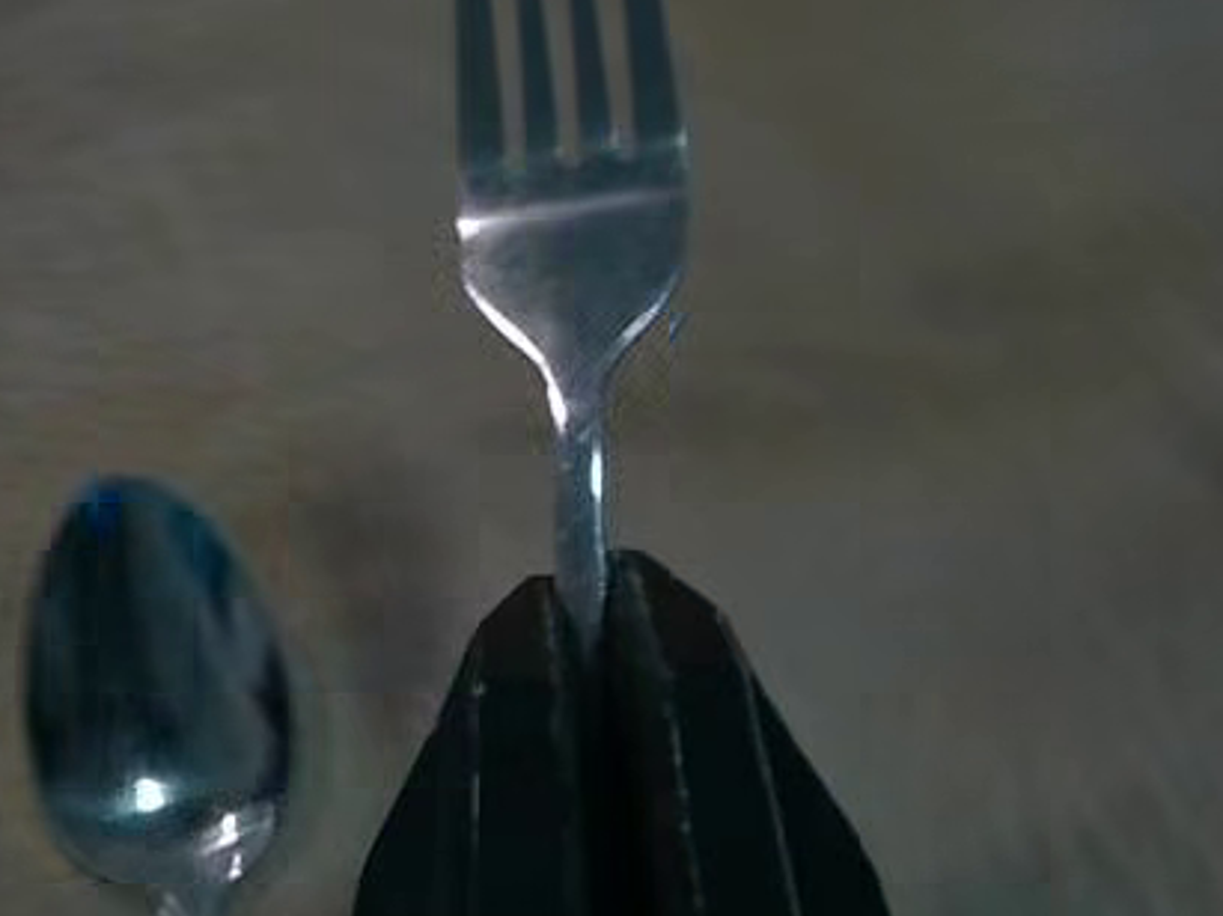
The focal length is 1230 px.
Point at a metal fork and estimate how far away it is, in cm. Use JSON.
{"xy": [569, 233], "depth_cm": 12.3}
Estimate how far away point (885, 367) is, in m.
0.242
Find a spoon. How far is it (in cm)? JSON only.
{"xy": [159, 679], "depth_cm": 16.4}
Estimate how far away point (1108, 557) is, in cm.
22.7
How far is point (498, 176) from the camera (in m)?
0.126
